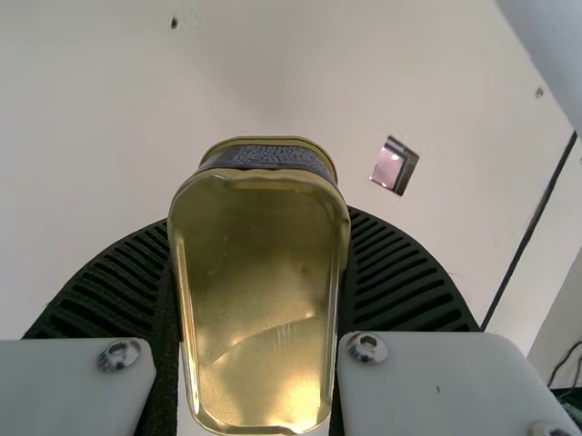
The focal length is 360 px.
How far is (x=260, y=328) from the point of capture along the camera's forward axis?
10.7cm

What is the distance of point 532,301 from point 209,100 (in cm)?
79.9

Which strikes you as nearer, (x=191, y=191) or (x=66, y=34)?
(x=191, y=191)

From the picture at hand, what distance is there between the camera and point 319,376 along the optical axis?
112mm

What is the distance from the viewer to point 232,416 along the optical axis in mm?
115

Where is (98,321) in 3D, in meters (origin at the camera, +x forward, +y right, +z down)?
(0.082, -0.045, 0.025)

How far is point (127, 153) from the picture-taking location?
0.242m

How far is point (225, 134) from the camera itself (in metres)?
0.277

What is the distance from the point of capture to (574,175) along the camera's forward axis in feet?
2.204

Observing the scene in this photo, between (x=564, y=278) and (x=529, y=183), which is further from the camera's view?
(x=564, y=278)

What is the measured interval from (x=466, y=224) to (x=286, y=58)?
374 millimetres

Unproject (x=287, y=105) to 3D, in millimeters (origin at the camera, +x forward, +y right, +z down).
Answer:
(299, -3, -90)

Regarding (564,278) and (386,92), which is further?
(564,278)

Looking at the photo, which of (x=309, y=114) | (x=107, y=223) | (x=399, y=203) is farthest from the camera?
(x=399, y=203)

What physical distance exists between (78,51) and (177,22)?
6.5cm

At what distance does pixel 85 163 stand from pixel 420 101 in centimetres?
33.1

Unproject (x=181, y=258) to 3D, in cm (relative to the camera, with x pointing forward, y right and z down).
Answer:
(10.0, -3.1, 1.3)

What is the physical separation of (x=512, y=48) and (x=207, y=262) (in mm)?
519

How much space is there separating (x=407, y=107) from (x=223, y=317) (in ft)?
1.118

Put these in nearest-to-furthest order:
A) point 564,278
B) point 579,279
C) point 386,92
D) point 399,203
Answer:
point 386,92 < point 399,203 < point 564,278 < point 579,279

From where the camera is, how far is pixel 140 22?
0.734 ft

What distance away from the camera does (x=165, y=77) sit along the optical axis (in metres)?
0.241

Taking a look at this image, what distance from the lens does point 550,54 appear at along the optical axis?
0.518 meters
